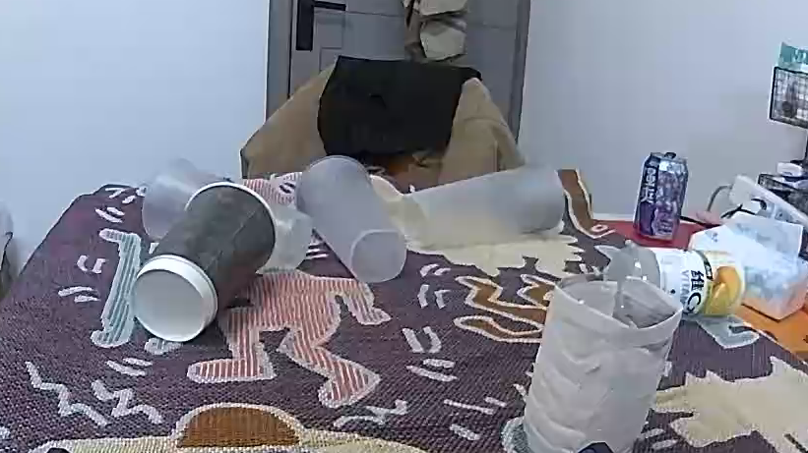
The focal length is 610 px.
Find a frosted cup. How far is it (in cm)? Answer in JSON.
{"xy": [339, 196], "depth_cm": 59.4}
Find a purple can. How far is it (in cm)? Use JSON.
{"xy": [661, 192], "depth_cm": 70.7}
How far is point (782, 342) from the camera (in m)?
0.473
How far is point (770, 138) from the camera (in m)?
0.973
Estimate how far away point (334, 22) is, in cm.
182.2
